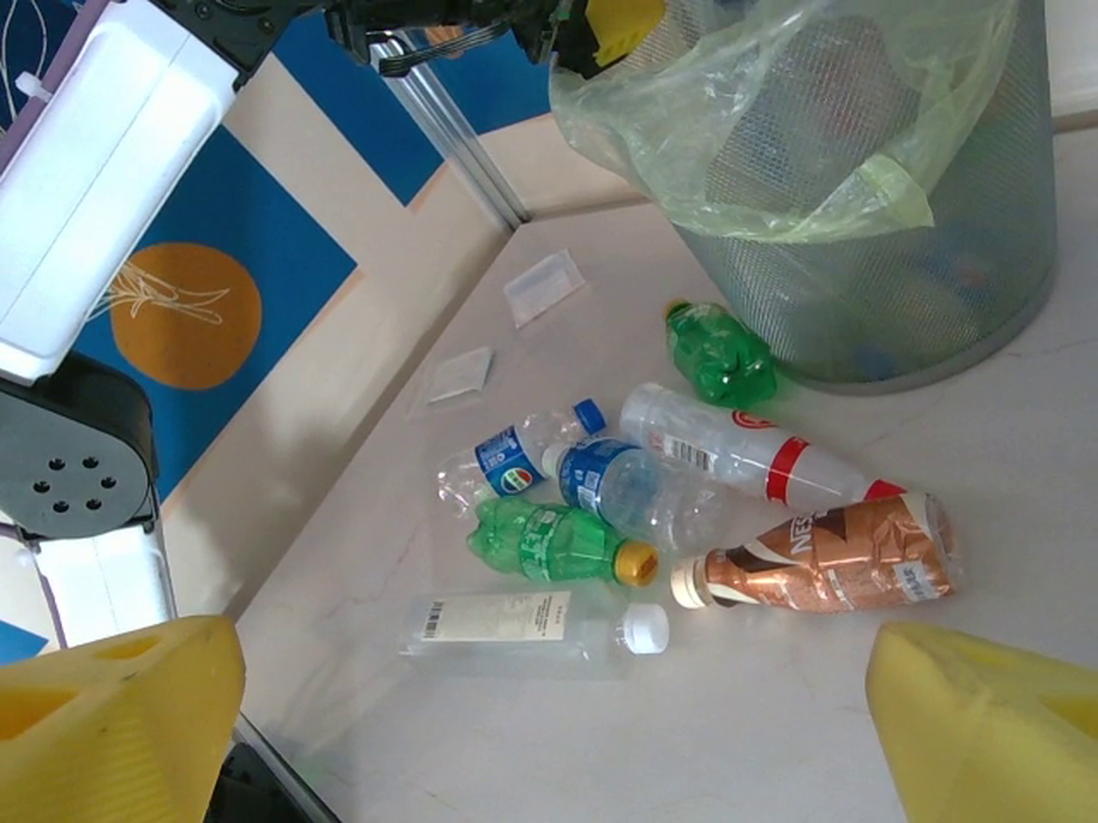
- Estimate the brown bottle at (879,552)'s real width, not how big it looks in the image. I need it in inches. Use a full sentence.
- Edge to edge, the brown bottle at (879,552) spans 2.1in.
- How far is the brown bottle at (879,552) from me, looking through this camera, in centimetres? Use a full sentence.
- The camera sees the brown bottle at (879,552) at a depth of 34.5cm.
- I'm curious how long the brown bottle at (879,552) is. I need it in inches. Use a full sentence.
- The estimate for the length of the brown bottle at (879,552) is 6.4in.
